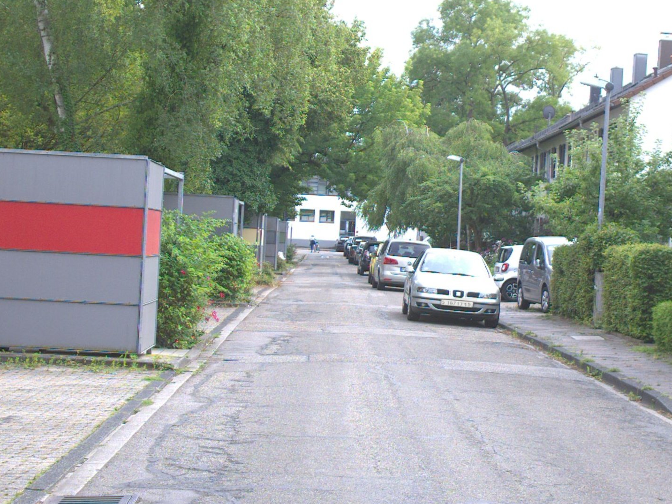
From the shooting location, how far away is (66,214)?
18.1m

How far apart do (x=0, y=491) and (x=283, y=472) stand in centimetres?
185

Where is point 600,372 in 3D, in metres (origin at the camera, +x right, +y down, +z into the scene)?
(3.36, 1.53, 20.45)

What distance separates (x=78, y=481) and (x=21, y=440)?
5.66ft

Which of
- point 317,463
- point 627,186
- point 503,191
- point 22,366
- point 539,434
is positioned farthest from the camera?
point 503,191

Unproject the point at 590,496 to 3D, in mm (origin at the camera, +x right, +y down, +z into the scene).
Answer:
(1559, 1490, 9835)

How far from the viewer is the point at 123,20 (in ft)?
102

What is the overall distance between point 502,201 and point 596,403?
45.5 metres

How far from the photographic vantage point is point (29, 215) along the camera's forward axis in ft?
59.4

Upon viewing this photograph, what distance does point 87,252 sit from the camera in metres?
18.1

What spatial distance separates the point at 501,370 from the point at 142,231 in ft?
15.1

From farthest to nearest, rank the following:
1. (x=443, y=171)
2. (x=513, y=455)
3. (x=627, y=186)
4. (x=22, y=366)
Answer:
(x=443, y=171), (x=627, y=186), (x=22, y=366), (x=513, y=455)

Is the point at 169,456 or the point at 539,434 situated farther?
the point at 539,434

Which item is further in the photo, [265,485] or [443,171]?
[443,171]

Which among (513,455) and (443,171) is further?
(443,171)

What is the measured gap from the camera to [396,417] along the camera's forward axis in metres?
13.5

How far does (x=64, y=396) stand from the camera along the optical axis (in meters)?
14.5

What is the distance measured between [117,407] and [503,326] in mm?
16813

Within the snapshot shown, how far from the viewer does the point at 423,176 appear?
66039 mm

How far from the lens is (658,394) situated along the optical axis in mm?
17194

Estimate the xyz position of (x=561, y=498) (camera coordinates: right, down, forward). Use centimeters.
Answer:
(134, 146, 958)

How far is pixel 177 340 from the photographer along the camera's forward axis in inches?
843

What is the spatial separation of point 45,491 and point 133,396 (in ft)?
17.2
